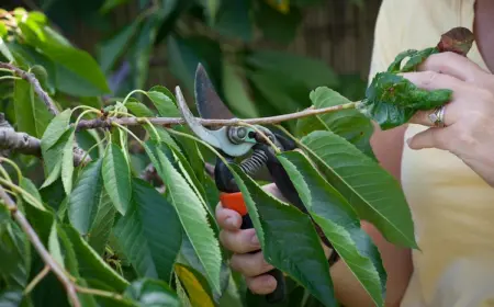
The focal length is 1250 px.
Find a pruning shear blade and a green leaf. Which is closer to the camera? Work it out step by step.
Pruning shear blade: at (209, 134), depth ≈ 104.5 cm
Green leaf: at (189, 213), depth ≈ 93.3 cm
Compare the depths: 93.3 < 104.5
Closer: green leaf
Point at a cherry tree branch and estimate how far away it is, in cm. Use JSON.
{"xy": [208, 122], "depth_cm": 101.9}
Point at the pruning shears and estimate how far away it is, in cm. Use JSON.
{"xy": [238, 149], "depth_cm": 107.1}
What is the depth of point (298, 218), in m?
0.989
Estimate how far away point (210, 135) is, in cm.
104.7
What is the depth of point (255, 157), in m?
1.101
